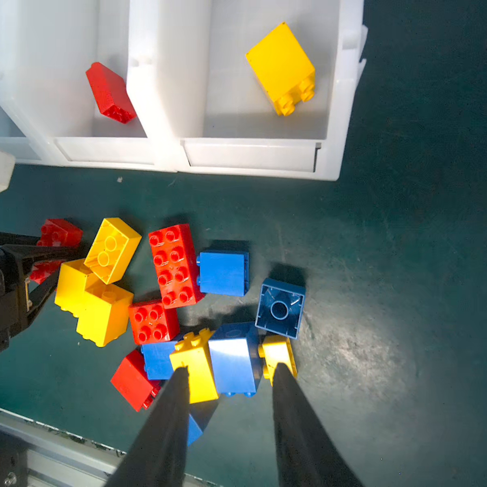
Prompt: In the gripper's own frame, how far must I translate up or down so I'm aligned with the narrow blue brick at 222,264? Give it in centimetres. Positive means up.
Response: -4.0

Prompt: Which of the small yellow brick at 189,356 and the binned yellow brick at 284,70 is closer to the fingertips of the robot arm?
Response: small yellow brick

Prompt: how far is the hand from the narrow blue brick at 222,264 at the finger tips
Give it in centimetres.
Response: 13.3

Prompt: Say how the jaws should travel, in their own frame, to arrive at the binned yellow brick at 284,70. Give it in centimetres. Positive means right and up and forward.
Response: [4.3, 9.3, 14.8]

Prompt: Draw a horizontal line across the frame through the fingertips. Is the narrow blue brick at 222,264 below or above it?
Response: above

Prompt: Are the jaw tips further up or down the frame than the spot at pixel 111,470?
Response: up

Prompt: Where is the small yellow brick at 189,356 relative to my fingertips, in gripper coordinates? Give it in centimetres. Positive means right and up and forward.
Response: [-2.6, -9.7, 9.0]

